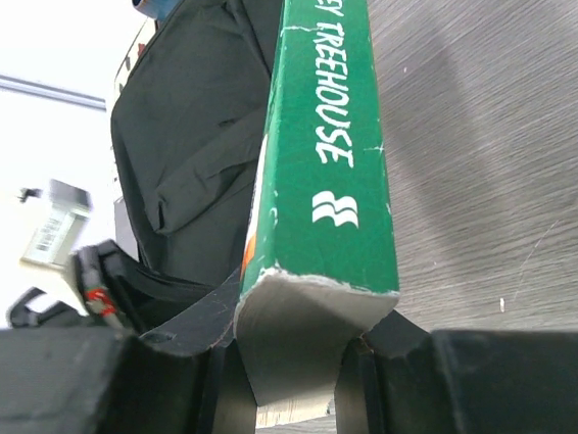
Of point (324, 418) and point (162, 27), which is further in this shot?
point (162, 27)

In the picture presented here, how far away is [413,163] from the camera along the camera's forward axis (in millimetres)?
306

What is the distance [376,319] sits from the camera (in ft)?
0.24

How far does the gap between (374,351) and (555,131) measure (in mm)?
232

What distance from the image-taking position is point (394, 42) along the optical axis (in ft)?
1.06

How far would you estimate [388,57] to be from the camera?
329mm

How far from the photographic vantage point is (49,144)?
89.4cm

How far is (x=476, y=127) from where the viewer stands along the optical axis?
26.9cm

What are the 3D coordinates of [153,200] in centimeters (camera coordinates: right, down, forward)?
(-16.2, -1.9, 48.5)

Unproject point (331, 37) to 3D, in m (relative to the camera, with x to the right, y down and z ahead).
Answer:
(0.012, -0.050, 0.111)

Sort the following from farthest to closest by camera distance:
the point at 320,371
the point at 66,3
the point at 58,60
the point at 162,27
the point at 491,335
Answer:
the point at 58,60 > the point at 66,3 > the point at 162,27 > the point at 320,371 > the point at 491,335

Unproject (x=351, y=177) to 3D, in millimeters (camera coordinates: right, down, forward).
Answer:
(13, -8, 79)

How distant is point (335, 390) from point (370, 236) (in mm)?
52

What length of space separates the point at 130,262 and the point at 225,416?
0.24 meters

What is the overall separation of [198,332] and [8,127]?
0.98 meters

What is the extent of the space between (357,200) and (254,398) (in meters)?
0.07

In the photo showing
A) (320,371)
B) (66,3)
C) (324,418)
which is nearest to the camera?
(320,371)

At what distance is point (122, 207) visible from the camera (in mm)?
830

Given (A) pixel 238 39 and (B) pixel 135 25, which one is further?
(B) pixel 135 25

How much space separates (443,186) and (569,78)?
0.10 meters

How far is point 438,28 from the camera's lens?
11.59 inches

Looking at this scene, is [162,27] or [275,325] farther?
[162,27]

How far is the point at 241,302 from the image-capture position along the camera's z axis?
0.07m
